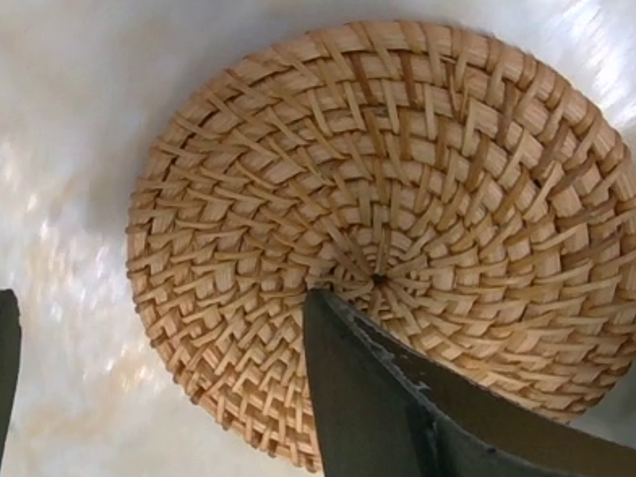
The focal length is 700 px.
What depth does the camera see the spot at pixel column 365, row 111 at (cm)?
13.4
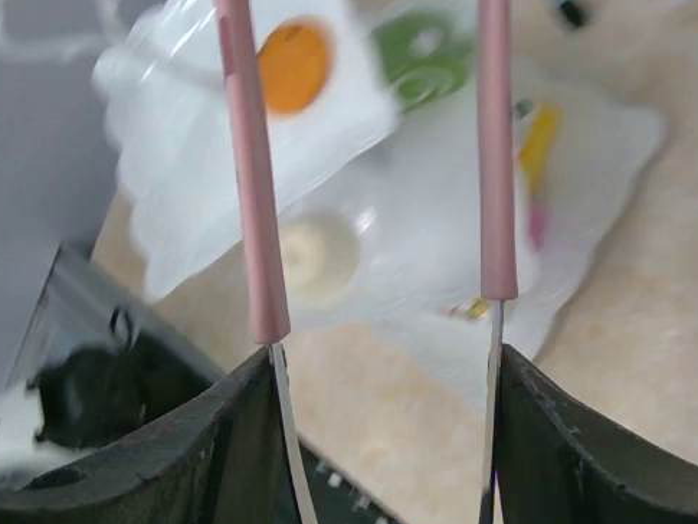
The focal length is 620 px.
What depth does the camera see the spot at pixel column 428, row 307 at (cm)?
36.1
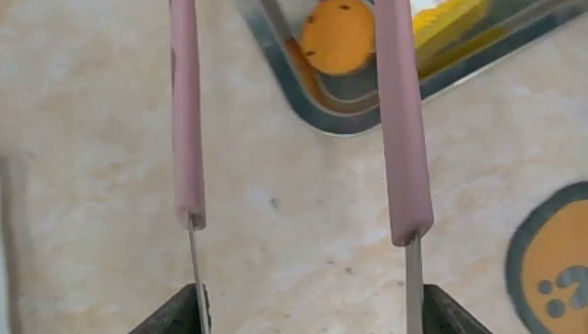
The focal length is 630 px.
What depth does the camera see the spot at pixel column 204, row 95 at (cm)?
37.3
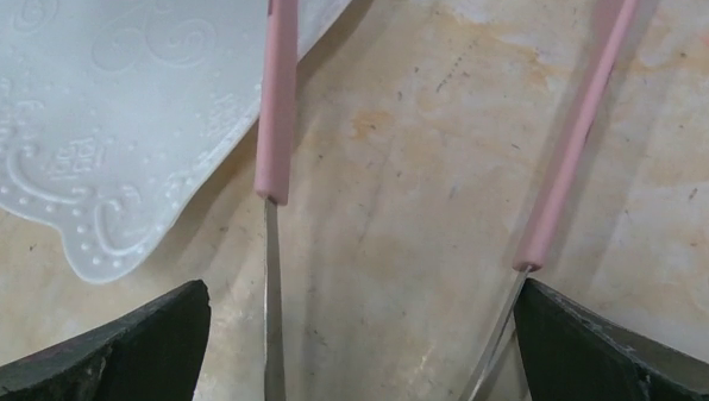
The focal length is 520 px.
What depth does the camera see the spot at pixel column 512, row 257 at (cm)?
15.4
